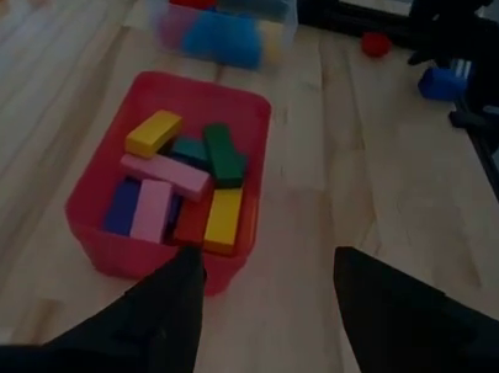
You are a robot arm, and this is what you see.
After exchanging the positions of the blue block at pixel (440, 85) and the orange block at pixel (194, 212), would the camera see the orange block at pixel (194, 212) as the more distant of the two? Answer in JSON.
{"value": "yes"}
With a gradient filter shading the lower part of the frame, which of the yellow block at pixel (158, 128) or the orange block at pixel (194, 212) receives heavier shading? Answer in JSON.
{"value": "the orange block"}
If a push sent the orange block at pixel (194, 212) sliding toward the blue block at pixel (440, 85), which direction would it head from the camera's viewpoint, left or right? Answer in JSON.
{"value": "right"}
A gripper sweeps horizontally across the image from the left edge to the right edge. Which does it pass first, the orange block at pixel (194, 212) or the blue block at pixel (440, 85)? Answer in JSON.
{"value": "the orange block"}
